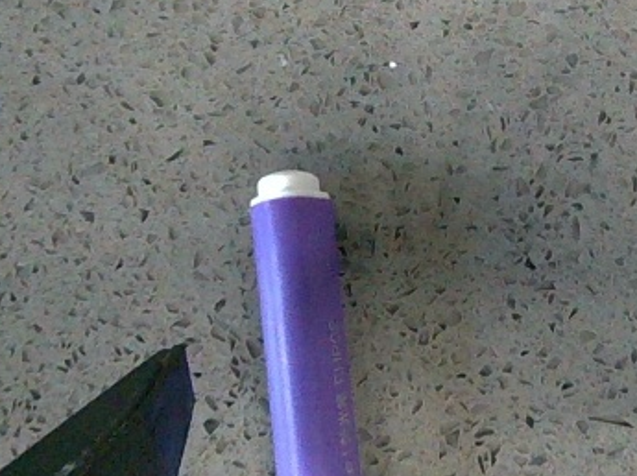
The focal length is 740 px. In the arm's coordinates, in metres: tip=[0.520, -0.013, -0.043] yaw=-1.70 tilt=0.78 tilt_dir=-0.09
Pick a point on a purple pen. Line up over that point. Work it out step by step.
Purple pen: pixel (311, 390)
Where the gripper would land: (465, 390)
Gap right in the image ≈ -0.028 m
Gap up in the image ≈ -0.001 m
Image right, in the arm's axes = (cos(yaw), sin(yaw)) = (cos(-1.70), sin(-1.70)) = (-0.129, -0.992)
Image up, in the arm's axes = (-sin(yaw), cos(yaw)) = (0.992, -0.129)
Move = gap right × image right + gap up × image up = -0.028 × (-0.129, -0.992) + (-0.001) × (0.992, -0.129) = (0.003, 0.028) m
Goal = tip + move = (0.520, -0.013) + (0.003, 0.028) = (0.523, 0.015) m
Distance to move = √(0.003² + 0.028²) = 0.028 m
Lined up already (within 0.02 m)? 0.028 ≥ 0.02, so no
